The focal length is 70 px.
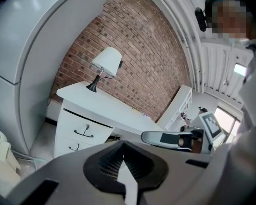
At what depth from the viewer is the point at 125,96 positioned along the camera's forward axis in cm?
107.4

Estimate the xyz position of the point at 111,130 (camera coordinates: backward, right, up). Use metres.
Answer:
(-0.414, -0.101, -0.179)

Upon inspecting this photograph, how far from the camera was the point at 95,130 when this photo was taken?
0.360 metres

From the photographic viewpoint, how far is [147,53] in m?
0.949

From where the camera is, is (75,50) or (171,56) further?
(171,56)

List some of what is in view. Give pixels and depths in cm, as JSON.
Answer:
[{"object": "lamp", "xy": [106, 64], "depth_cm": 43.7}]

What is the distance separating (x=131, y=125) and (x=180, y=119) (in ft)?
8.738

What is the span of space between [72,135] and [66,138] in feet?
0.219

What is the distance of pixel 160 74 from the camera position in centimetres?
122.0

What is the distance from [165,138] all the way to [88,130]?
14.90 inches

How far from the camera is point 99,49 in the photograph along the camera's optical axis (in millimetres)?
660

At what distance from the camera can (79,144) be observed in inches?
14.10

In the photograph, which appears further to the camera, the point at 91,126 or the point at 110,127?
the point at 110,127

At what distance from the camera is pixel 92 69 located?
2.362 ft

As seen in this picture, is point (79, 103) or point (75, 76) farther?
point (75, 76)

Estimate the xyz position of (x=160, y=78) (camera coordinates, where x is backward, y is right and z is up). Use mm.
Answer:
(-1271, 636, 458)

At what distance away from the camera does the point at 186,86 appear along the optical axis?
5.127 ft

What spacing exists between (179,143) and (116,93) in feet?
3.068
